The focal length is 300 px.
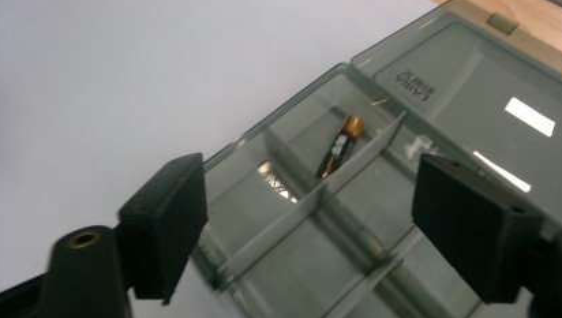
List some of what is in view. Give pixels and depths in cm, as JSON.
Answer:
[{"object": "hinged lid", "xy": [471, 98], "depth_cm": 20.7}, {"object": "black-and-gold aa battery", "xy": [340, 145], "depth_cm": 18.4}]

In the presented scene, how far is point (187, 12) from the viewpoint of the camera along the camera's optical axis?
26.8cm

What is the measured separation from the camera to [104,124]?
0.726ft

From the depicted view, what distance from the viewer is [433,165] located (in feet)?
0.29

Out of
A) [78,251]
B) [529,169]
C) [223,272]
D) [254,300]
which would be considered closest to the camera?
[78,251]

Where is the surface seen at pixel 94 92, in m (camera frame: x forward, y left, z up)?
(0.236, 0.148, 0.053)

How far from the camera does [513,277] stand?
0.220 ft

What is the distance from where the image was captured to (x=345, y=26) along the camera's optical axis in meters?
0.25

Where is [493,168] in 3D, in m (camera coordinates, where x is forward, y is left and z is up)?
(0.186, -0.134, -0.006)

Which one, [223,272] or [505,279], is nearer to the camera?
[505,279]

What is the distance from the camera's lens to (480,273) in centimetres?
7.1

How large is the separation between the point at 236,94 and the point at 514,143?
0.636 ft

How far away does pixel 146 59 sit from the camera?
0.25m

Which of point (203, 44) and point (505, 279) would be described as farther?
point (203, 44)

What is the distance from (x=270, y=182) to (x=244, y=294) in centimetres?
6.8

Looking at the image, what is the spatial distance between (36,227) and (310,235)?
17.6 cm

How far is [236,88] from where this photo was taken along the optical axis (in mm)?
229

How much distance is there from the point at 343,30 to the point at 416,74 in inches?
2.96
